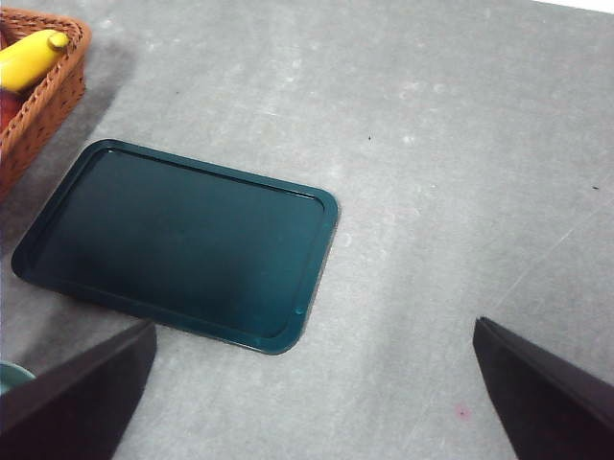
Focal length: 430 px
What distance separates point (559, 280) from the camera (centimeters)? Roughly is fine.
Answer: About 38 cm from the camera.
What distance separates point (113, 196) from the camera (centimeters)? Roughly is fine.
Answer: About 42 cm from the camera.
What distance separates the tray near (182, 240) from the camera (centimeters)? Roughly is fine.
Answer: About 40 cm from the camera.
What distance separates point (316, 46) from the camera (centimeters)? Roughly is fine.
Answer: About 54 cm from the camera.
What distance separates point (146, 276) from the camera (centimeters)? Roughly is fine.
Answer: About 38 cm from the camera.
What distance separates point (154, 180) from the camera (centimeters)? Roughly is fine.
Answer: About 43 cm from the camera.
